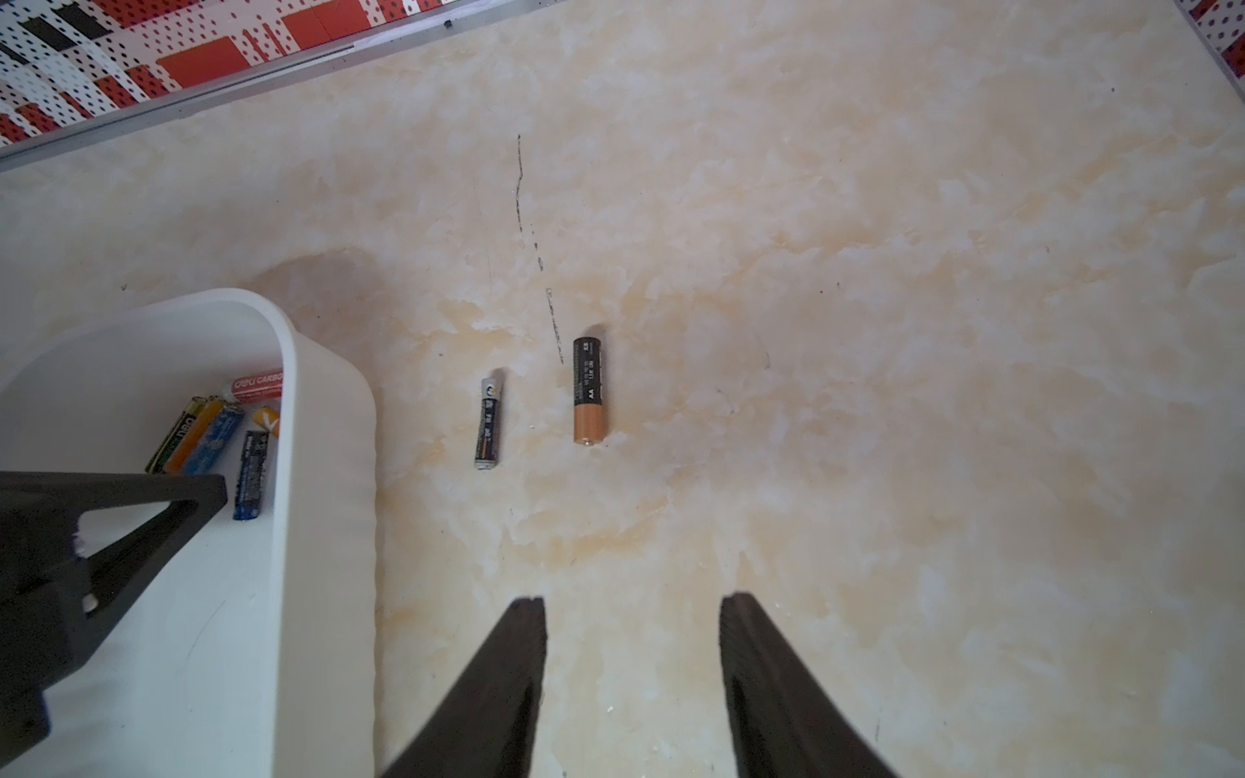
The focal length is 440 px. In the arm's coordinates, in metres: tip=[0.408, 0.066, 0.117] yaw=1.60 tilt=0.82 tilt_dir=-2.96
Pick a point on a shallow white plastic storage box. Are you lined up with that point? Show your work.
Shallow white plastic storage box: at (227, 682)
Spot straight below the gripper: (666, 593)
Offset right in the image ≈ -0.212 m
Offset up in the image ≈ -0.042 m
Image right, in the arm's axes = (cos(yaw), sin(yaw)) = (cos(1.60), sin(1.60)) = (-0.029, 1.000)
Image up, in the arm's axes = (-sin(yaw), cos(yaw)) = (-1.000, -0.029)
Move = offset right × image right + offset up × image up = -0.212 × (-0.029, 1.000) + (-0.042) × (-1.000, -0.029) = (0.048, -0.211) m
New position = tip + move = (0.408, 0.066) + (0.048, -0.211) = (0.456, -0.145) m
Length of the move = √(0.048² + (-0.211)²) = 0.216 m
Lined up (within 0.02 m)? 0.216 ≥ 0.02, so no
